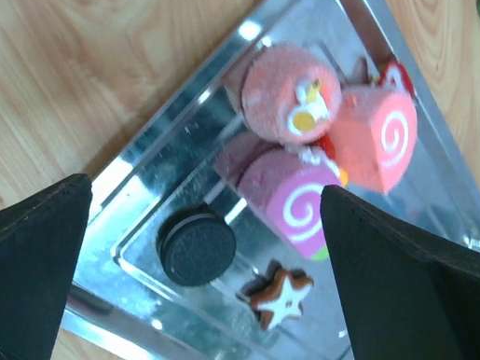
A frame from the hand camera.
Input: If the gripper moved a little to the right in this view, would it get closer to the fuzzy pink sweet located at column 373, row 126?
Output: yes
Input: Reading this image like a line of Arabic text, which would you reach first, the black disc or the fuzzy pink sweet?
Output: the fuzzy pink sweet
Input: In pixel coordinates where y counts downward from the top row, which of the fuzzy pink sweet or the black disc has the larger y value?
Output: the black disc
